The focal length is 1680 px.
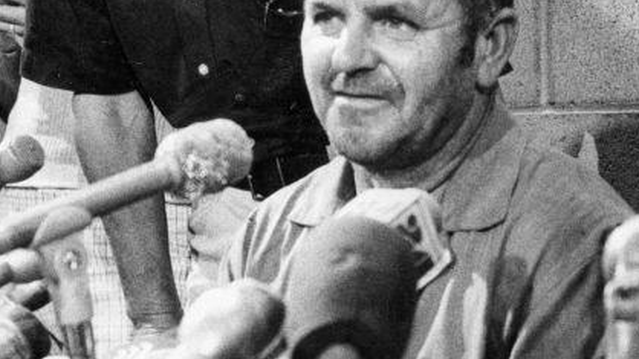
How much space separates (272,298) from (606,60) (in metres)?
1.88

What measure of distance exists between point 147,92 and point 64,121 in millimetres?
337

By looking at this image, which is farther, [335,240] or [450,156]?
[450,156]

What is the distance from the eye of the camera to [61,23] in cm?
278

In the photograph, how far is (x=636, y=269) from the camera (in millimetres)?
1055

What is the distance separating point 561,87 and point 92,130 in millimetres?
813

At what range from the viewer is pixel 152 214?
2712mm

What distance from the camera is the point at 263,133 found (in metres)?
2.66

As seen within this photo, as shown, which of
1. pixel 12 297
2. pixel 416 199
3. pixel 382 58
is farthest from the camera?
pixel 382 58

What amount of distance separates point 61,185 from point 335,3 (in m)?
1.36

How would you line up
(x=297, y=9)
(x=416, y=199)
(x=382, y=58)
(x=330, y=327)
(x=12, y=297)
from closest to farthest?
(x=330, y=327), (x=416, y=199), (x=12, y=297), (x=382, y=58), (x=297, y=9)

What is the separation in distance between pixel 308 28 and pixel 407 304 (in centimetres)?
91

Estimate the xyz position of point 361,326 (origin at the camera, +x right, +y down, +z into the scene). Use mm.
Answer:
(26, 92, 1055)

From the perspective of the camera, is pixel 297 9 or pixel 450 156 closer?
pixel 450 156

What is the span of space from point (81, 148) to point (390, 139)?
102cm

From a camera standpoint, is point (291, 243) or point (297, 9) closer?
point (291, 243)

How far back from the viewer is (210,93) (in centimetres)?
268

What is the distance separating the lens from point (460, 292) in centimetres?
185

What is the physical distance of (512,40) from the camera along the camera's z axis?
202 cm

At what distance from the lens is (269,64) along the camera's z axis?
263 cm

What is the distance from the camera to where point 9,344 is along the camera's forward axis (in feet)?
5.13

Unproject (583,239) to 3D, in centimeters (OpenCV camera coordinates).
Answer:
(29, 7, 184)

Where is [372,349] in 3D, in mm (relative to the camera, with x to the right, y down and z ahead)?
(33, 107, 1062)
